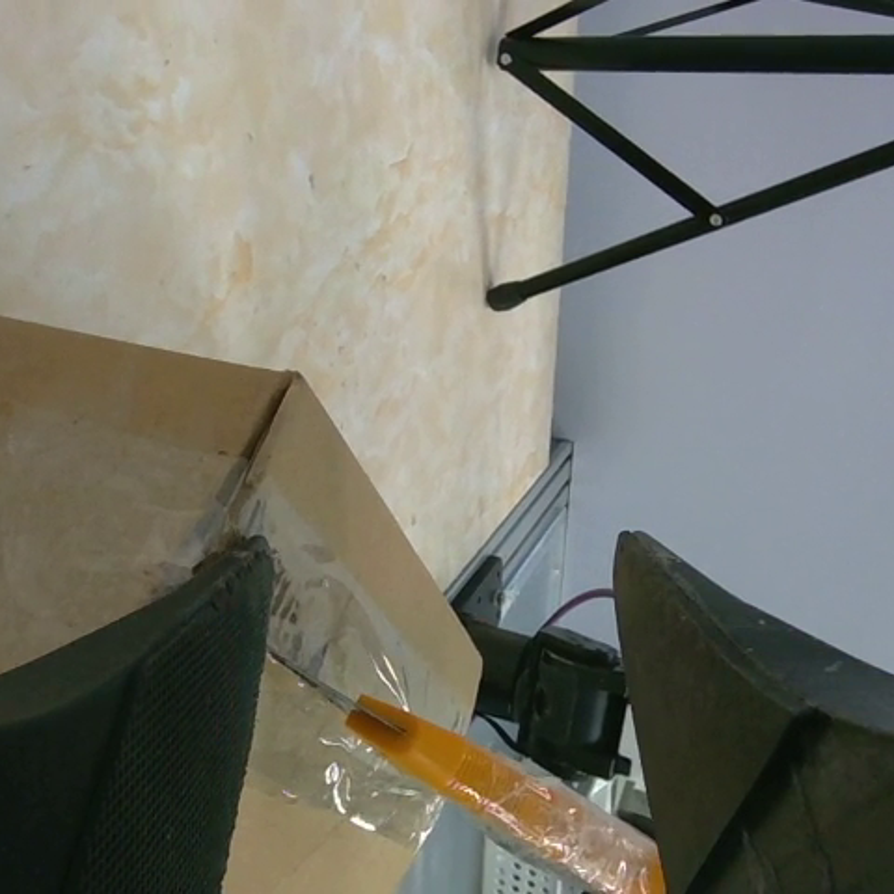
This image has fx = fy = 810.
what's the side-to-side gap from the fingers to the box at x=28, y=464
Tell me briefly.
Something like 8.5 cm left.
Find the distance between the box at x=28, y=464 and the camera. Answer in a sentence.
It's roughly 16.4 cm from the lens.
